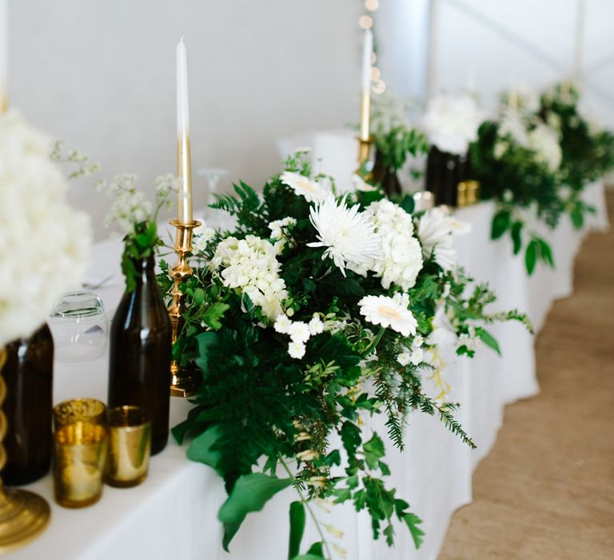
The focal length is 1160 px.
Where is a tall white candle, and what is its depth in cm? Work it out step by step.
Pixel: (183, 140)
Endpoints: (181, 38), (185, 223)
Size in the image = sqrt((185 - 181)^2 + (223 - 38)^2) = 185 px
Physical size: about 24.2 cm
Depth = focal length * physical size / size in the image = 1160 * 24.2 / 185 = 151.7 cm
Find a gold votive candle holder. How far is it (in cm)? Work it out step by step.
Pixel: (79, 463)
Endpoints: (75, 506), (83, 422)
Size in the image = sqrt((83 - 75)^2 + (506 - 422)^2) = 84 px
Physical size: about 9.3 cm
Depth = focal length * physical size / size in the image = 1160 * 9.3 / 84 = 128.4 cm
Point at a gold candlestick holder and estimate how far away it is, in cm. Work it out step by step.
Pixel: (177, 308)
Endpoints: (180, 222), (180, 396)
Size in the image = 396 - 222 = 174 px
Physical size: about 23.8 cm
Depth = focal length * physical size / size in the image = 1160 * 23.8 / 174 = 158.7 cm
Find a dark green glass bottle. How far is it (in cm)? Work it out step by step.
Pixel: (141, 353)
Endpoints: (138, 262), (153, 454)
Size in the image = sqrt((153 - 138)^2 + (454 - 262)^2) = 193 px
Physical size: about 22.7 cm
Depth = focal length * physical size / size in the image = 1160 * 22.7 / 193 = 136.4 cm
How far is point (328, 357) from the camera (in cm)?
150.3
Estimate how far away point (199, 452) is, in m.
1.383
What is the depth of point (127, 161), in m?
4.197
